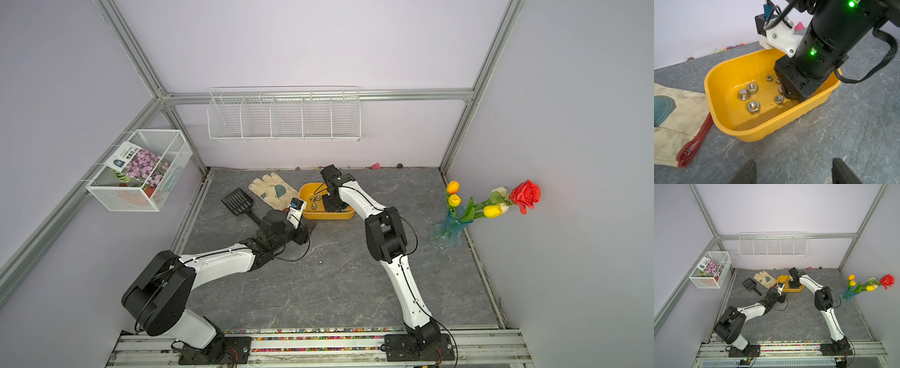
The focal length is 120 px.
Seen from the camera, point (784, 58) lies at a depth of seventeen centimetres.
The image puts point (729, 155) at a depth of twenty-two centimetres.
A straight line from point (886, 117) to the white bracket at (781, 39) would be twenty-seven centimetres long.
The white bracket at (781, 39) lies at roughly eighteen centimetres from the camera.
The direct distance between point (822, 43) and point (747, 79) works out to twenty-two centimetres.
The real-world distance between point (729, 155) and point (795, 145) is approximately eleven centimetres.
